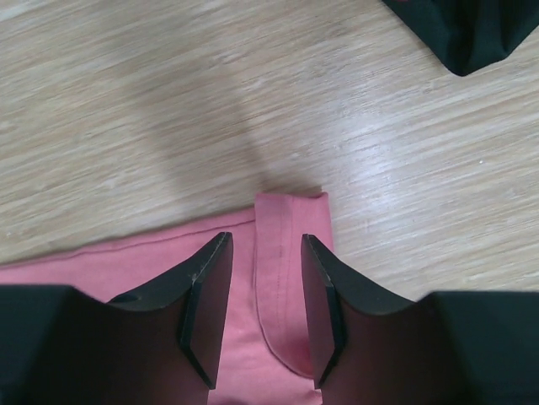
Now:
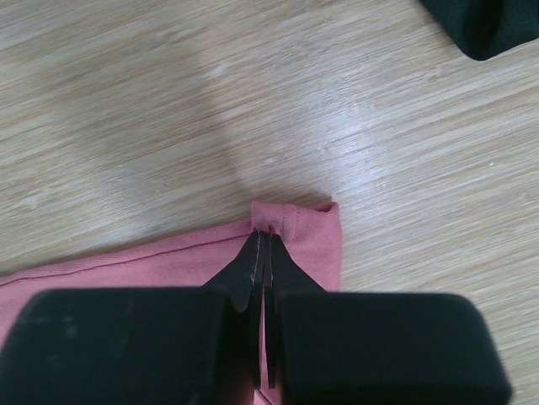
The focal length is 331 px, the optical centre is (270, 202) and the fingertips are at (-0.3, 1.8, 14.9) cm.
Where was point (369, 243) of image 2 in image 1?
[377, 227]
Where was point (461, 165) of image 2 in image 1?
[455, 162]
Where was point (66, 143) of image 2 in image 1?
[140, 138]
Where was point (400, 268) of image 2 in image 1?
[404, 251]
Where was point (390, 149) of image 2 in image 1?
[393, 148]
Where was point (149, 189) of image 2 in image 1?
[200, 175]
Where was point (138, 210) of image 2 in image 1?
[190, 192]
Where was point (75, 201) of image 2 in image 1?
[143, 183]
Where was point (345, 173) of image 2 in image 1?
[356, 166]
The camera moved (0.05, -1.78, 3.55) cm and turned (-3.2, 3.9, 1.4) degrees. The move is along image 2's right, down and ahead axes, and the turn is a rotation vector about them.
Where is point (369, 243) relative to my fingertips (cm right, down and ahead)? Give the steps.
Same point in image 1: (377, 227)
Lens distortion: small
With the camera's turn undone = (377, 227) rotated by (3.2, -3.9, -1.4) degrees = (353, 206)
Disparity in y = 206 - 243 = -37 px
Pixels from centre = 206 - 202 = 4 px
Depth = (focal length * move down - pixels from centre * move ahead) / disparity = (331 * (-1.78) - 4 * 3.55) / (-37) = (-589.18 - 14.2) / (-37) = -603.38 / (-37) = 16.3 cm
Right of the camera = (x - centre x) * depth / focal length = (369 - 270) * 16.3 / 331 = 4.9 cm
Down from the camera = (y - centre y) * depth / focal length = (243 - 202) * 16.3 / 331 = 2.0 cm
From the fingertips = (right, down, depth) - fingertips = (4.9, 2.0, 16.3) - (-0.3, 1.8, 14.9) = (5.2, 0.2, 1.4) cm
Would closing now pinch that exact spot? no
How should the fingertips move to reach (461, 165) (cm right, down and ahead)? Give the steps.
Same point in image 1: (455, 162)
Lens distortion: small
With the camera's turn undone = (455, 162) rotated by (3.2, -3.9, -1.4) degrees = (427, 141)
Disparity in x = 427 - 461 = -34 px
Pixels from centre = 427 - 270 = 157 px
Depth = (focal length * move right - pixels from centre * move ahead) / disparity = (331 * 0.05 - 157 * 3.55) / (-34) = (16.55 - 557.35) / (-34) = -540.8 / (-34) = 15.9 cm
Right of the camera = (x - centre x) * depth / focal length = (461 - 270) * 15.9 / 331 = 9.2 cm
Down from the camera = (y - centre y) * depth / focal length = (165 - 202) * 15.9 / 331 = -1.8 cm
From the fingertips = (right, down, depth) - fingertips = (9.2, -1.8, 15.9) - (-0.3, 1.8, 14.9) = (9.5, -3.6, 1.0) cm
Would closing now pinch that exact spot? no
